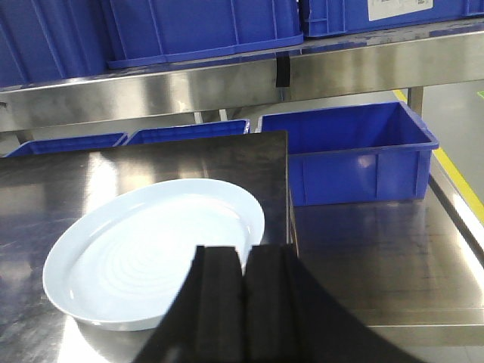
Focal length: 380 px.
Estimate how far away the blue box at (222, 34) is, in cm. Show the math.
Physical size ≈ 32.4 cm
Edges: (110, 34), (301, 34)
Apparent size = 301 - 110 = 191 px
Depth = focal length × physical size / apparent size = 380 × 32.4 / 191 = 64.5 cm
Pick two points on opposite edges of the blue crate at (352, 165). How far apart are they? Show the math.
Physical size ≈ 31.0 cm
Edges: (347, 106), (355, 201)
Apparent size = √((355 - 347)² + (201 - 106)²) = 95 px
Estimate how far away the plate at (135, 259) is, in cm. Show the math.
Physical size ≈ 18.4 cm
Edges: (61, 310), (241, 188)
Apparent size = √((241 - 61)² + (310 - 188)²) = 217 px
Depth = focal length × physical size / apparent size = 380 × 18.4 / 217 = 32.2 cm
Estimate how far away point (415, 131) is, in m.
1.048
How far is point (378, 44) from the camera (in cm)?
47.6
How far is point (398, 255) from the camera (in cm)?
86.6
